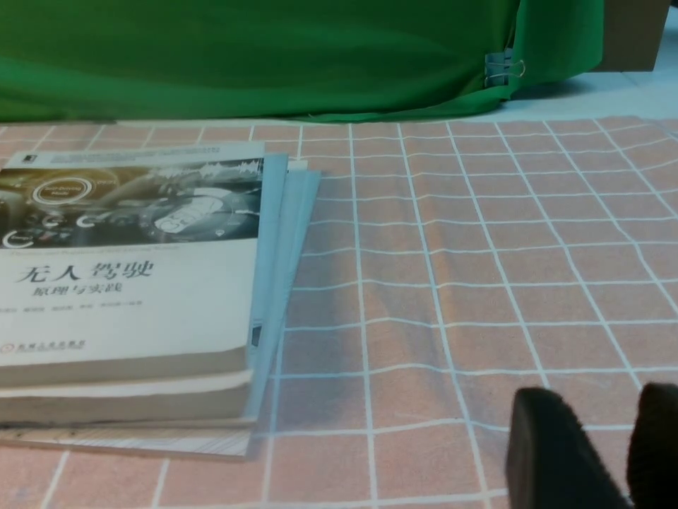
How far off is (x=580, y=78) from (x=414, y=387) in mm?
535

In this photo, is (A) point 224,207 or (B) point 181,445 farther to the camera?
(A) point 224,207

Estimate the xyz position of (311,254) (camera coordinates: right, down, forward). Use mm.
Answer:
(-19, 0, 431)

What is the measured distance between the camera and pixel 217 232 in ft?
1.17

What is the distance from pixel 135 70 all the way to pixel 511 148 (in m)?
0.36

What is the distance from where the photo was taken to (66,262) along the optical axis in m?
0.34

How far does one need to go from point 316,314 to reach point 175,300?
0.09 metres

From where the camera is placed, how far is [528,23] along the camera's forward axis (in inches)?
24.02

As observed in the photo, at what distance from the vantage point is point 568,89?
0.69 m

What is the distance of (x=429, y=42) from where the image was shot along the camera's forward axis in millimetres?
616

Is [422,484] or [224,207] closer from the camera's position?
[422,484]

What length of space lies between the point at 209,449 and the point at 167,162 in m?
0.22

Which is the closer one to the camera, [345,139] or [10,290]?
[10,290]

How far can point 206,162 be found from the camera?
436 millimetres

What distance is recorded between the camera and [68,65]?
2.049 ft

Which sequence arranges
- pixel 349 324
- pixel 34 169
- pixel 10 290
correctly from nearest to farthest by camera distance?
pixel 10 290, pixel 349 324, pixel 34 169

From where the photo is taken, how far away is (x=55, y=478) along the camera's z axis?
0.28 meters

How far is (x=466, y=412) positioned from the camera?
0.994ft

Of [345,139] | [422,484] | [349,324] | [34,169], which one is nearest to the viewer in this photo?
[422,484]

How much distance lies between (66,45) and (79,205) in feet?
0.96

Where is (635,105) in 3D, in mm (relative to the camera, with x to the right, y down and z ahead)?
(299, -150, 642)

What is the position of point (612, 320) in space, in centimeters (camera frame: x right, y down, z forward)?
(15.5, 3.8, 35.8)

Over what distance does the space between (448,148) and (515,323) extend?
25.2 centimetres
